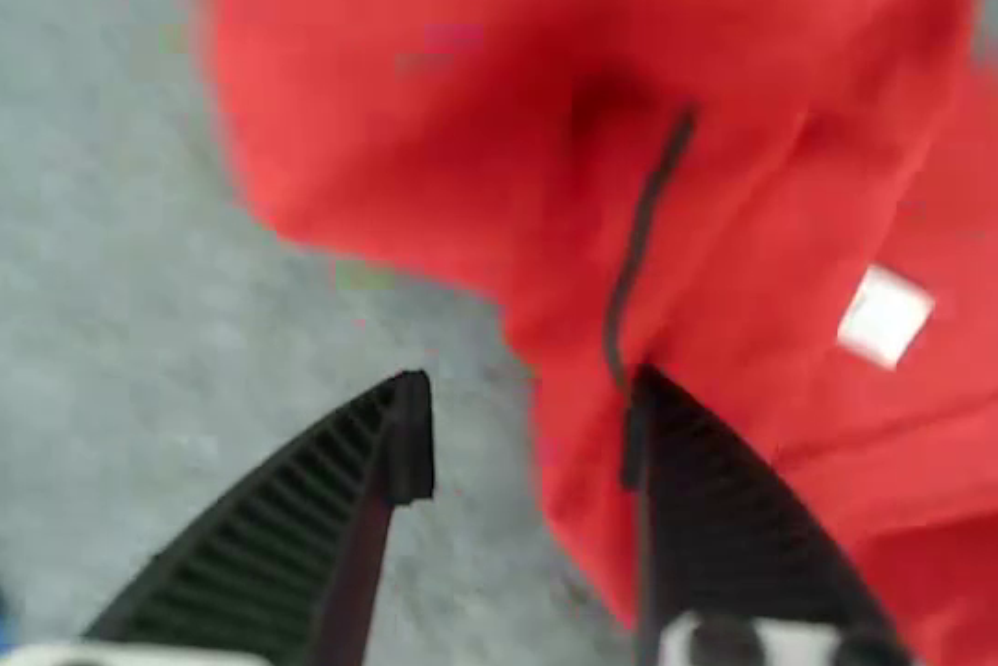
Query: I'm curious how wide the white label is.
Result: Around 0.6 inches
